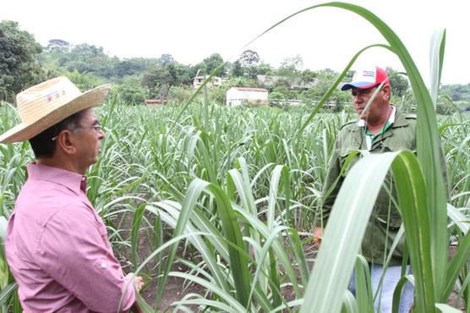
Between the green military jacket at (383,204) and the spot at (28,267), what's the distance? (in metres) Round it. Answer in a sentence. The Euclidean distance from the green military jacket at (383,204) to the spot at (28,267) measures 1.5 meters.
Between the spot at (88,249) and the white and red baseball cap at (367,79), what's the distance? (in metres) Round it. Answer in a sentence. The Euclidean distance from the spot at (88,249) to the white and red baseball cap at (367,79) measures 1.5 meters.
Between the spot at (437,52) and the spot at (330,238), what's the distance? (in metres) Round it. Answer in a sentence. The Euclidean distance from the spot at (437,52) to the spot at (330,238) measures 0.6 meters.
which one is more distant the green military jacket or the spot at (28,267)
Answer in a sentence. Of the green military jacket and the spot at (28,267), the one farther from the camera is the green military jacket.
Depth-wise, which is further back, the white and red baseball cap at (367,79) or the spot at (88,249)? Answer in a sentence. Given the white and red baseball cap at (367,79) and the spot at (88,249), the farther one from the lens is the white and red baseball cap at (367,79).
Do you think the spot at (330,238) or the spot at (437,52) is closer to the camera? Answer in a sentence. In the depth comparison of the spot at (330,238) and the spot at (437,52), the closer one is the spot at (330,238).
